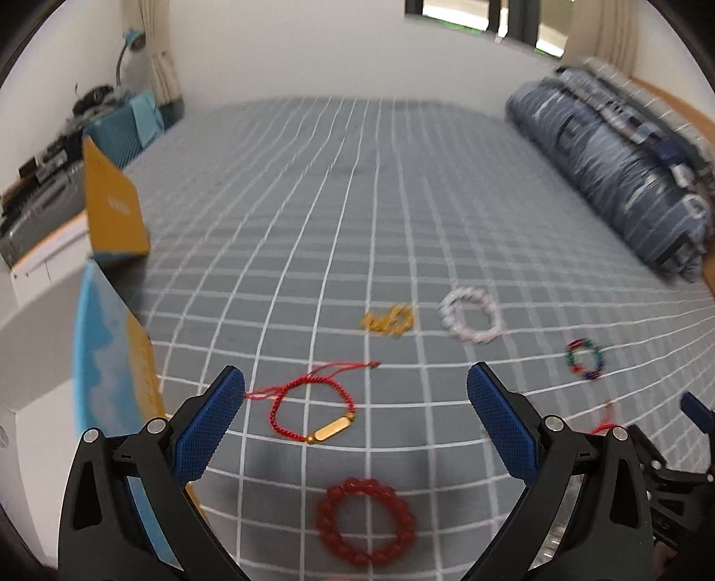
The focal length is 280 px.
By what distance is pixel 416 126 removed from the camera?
0.74 m

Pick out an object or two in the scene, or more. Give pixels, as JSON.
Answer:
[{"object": "open box", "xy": [111, 357]}, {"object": "red cord bracelet", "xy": [313, 409]}]

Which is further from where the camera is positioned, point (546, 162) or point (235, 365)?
point (546, 162)

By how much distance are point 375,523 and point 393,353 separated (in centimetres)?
14.8

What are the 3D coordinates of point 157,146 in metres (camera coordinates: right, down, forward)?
(-0.713, -0.530, 0.689)

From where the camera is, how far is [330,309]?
0.28 meters

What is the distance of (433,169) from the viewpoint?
0.57 meters

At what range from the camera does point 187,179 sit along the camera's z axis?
1.723 ft

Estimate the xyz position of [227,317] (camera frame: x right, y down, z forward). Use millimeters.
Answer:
(-132, 25, 261)

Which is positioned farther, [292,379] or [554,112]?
[554,112]

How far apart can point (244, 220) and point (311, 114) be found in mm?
621

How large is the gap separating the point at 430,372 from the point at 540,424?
169mm

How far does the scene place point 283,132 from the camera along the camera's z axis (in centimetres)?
70.3

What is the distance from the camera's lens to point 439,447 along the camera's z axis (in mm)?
185

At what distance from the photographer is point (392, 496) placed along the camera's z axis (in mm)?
159

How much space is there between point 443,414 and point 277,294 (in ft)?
0.67

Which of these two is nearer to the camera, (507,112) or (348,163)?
(348,163)

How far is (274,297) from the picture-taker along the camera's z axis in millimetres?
285
